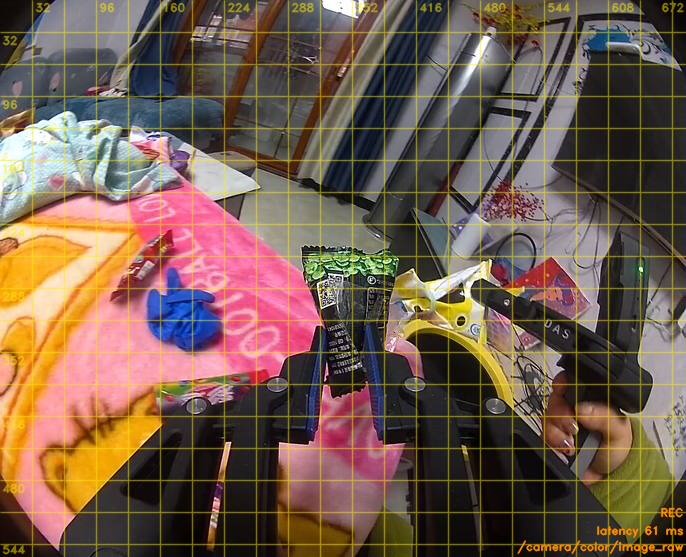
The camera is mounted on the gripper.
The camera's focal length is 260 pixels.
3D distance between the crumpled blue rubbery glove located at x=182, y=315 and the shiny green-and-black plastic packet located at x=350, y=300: 16 cm
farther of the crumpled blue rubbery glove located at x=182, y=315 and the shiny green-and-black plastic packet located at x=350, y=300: the crumpled blue rubbery glove
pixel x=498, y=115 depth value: 138 cm
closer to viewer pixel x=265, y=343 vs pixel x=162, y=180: pixel x=265, y=343
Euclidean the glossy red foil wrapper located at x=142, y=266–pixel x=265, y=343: 15 cm
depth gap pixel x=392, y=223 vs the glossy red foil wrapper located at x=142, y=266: 168 cm
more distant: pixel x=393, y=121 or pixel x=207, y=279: pixel x=393, y=121
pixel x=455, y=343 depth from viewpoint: 47 cm
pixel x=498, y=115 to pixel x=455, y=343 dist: 177 cm
